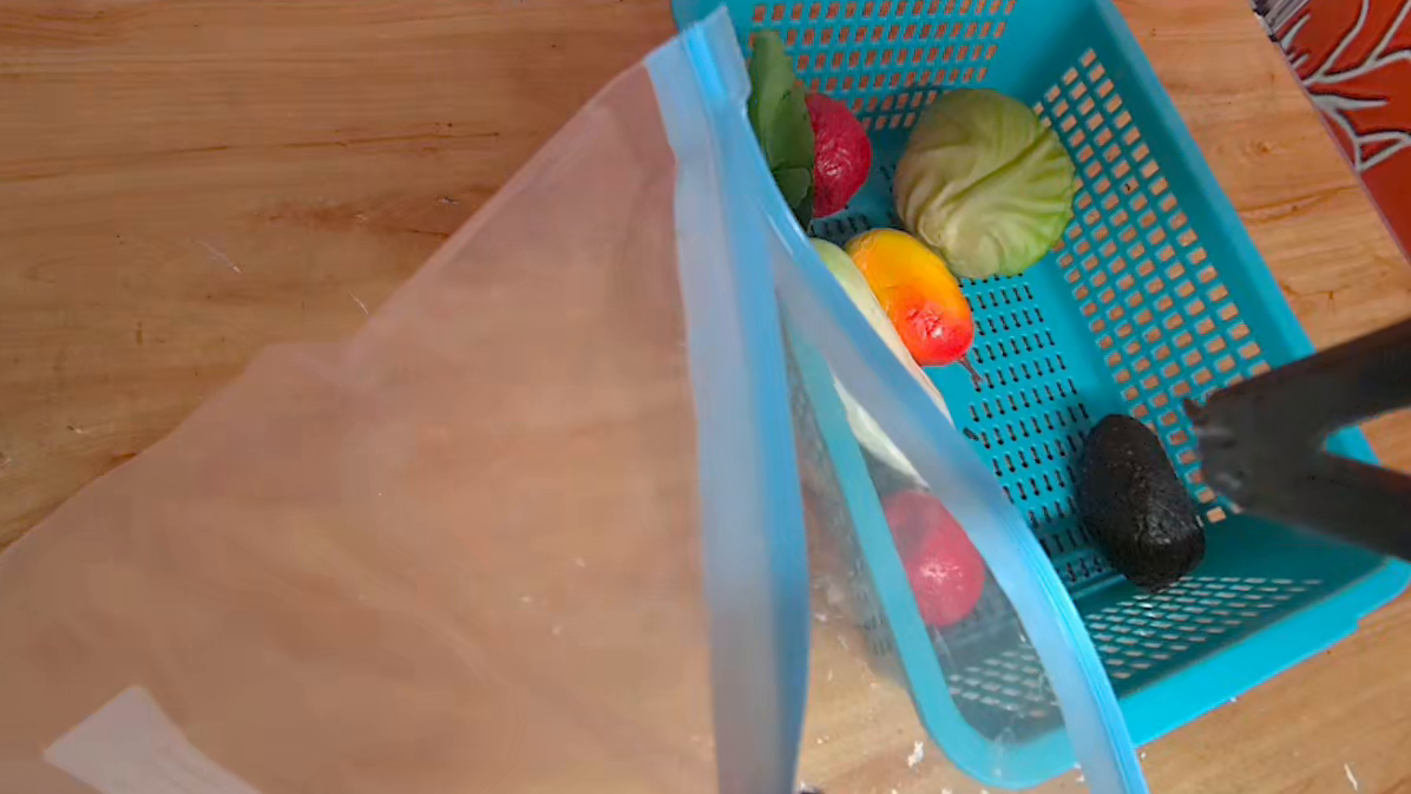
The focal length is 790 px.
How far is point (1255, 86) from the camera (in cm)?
65.3
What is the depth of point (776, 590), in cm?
8.7
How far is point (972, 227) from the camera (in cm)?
41.8
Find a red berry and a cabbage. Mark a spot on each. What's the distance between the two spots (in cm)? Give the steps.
Red berry: pixel (845, 149), depth ≈ 42.2 cm
Cabbage: pixel (986, 178), depth ≈ 41.1 cm
Gap in the image plane ≈ 7.4 cm
Depth gap = 42.2 - 41.1 = 1.1 cm
Total distance = sqrt(gap in the image plane^2 + depth gap^2) = sqrt(7.4^2 + 1.1^2) = 7.5 cm
